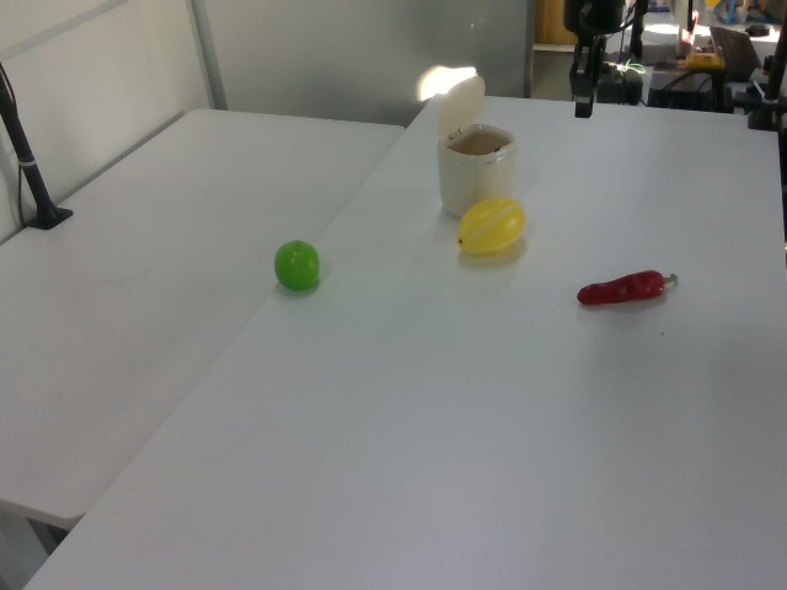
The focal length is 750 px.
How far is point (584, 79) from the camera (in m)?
0.976
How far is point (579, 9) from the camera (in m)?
0.944
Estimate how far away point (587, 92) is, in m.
1.009
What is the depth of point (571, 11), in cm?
95.5
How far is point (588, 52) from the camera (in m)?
0.971
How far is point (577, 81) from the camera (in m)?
0.991
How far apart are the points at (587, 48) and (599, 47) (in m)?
0.025
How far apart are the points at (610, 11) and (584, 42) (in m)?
0.047
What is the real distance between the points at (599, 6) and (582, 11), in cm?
2.2
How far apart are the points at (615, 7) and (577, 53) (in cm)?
7.0
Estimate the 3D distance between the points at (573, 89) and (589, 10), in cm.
10.6
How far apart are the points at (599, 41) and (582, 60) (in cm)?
5.5
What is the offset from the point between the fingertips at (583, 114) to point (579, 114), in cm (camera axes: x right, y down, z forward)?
-0.8, 0.3, -1.1
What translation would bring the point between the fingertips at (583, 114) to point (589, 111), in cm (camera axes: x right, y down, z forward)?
0.5, -0.2, -1.4
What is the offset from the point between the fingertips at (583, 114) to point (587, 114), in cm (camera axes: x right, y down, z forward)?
0.1, 0.4, -1.5
